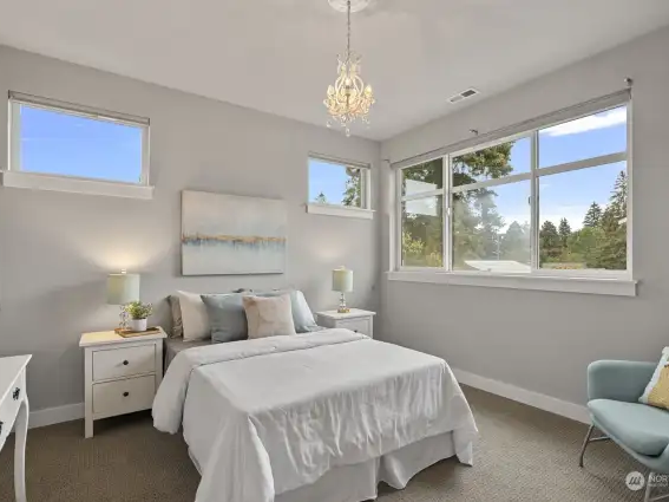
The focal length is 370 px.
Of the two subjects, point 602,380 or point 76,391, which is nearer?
point 602,380

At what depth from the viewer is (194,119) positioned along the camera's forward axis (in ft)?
11.4

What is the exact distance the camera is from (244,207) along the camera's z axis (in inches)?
146

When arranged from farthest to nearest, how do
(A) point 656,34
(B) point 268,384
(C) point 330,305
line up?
(C) point 330,305 > (A) point 656,34 > (B) point 268,384

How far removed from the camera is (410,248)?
14.9ft

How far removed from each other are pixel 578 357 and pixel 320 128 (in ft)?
11.1

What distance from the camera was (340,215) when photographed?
4426 mm

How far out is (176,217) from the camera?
3.38 m

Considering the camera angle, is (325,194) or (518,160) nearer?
(518,160)

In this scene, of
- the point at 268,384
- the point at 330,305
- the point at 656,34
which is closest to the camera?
the point at 268,384

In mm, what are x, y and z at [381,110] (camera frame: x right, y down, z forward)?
(486, -1439, 3779)

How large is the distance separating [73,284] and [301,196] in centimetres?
223

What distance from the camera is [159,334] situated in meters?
2.93

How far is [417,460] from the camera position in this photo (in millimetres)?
2208

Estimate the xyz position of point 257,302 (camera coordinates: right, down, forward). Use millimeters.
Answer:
(-621, 422, 3015)

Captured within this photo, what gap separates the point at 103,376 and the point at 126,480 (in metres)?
0.82

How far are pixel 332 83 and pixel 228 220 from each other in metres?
1.59

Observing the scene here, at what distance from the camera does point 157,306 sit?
3280mm

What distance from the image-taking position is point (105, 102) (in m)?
3.09

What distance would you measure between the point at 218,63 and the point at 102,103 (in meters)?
1.06

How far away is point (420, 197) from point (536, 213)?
1.42 meters

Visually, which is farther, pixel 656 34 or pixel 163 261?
pixel 163 261

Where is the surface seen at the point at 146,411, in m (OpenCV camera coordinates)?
(-1.56, 1.34, 3.11)
